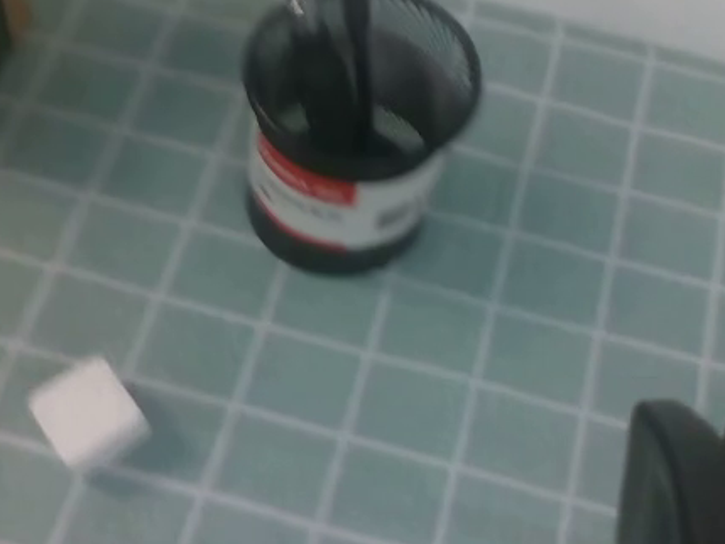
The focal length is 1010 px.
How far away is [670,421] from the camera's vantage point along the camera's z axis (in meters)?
0.11

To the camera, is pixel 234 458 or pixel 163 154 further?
pixel 163 154

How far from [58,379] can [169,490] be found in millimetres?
71

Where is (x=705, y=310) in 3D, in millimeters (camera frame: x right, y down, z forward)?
(174, 19, 527)

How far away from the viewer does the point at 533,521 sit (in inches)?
17.84

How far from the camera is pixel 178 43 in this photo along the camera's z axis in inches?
21.82

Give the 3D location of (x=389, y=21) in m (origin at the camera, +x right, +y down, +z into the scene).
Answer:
(0.012, -0.112, 0.456)

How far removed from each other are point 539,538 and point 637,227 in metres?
0.18

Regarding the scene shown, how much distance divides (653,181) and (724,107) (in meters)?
0.07

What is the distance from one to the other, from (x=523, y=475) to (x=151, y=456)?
0.17 meters

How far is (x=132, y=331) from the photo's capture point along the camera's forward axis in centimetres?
46.5

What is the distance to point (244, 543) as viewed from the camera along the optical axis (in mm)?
425

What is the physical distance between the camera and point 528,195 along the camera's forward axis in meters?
0.55

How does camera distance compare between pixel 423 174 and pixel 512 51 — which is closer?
pixel 423 174

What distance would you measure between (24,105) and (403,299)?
0.22 metres

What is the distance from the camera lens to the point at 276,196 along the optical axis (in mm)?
455

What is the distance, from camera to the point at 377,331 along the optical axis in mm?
489

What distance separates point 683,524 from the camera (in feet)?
0.29

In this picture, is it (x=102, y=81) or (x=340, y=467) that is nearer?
(x=340, y=467)

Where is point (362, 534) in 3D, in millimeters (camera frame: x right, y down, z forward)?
(0, 113, 436)

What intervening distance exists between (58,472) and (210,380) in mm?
77
